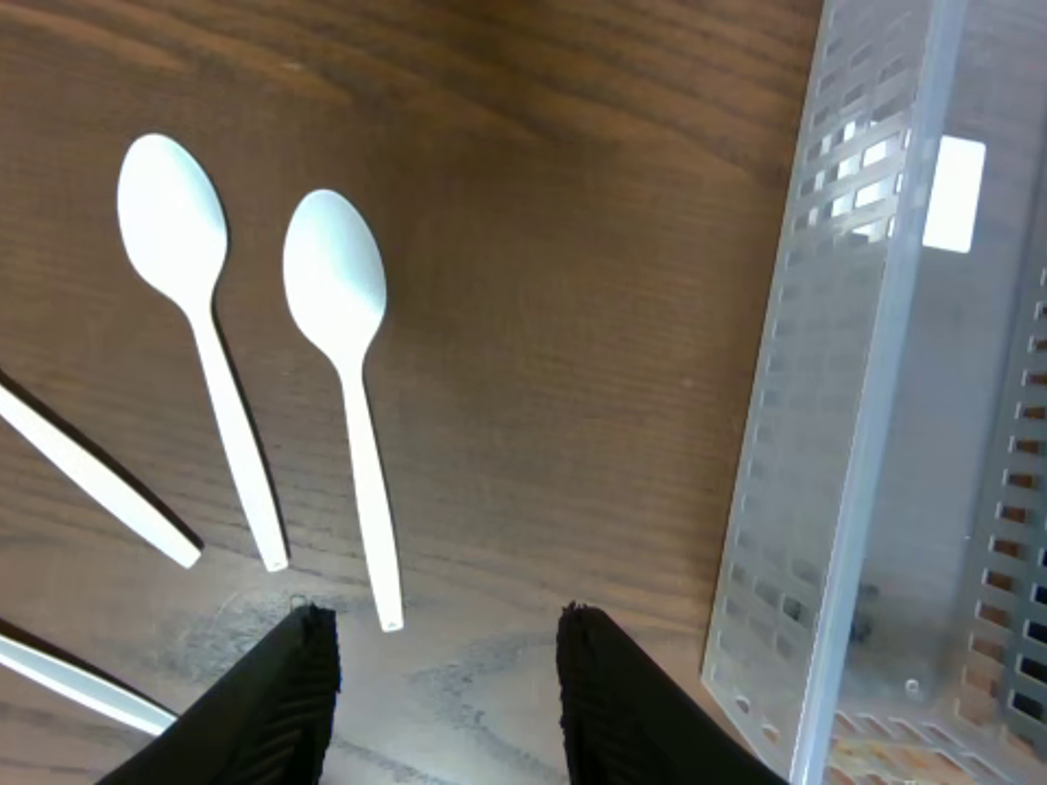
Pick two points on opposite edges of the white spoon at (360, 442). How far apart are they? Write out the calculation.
True span ≈ 17.1 cm
Opposite edges: (319, 190), (392, 629)
Span in pixels = √((392 - 319)² + (629 - 190)²) = 445 px
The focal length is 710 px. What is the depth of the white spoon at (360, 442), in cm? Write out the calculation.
Depth = focal length · true span / span in pixels = 710 · 17.1 / 445 = 27.3 cm
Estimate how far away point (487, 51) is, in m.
0.28
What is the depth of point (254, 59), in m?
0.27
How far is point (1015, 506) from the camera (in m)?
0.28
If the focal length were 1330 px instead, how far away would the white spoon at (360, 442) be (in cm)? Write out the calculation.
Depth = focal length · true span / span in pixels = 1330 · 17.1 / 445 = 51.1 cm
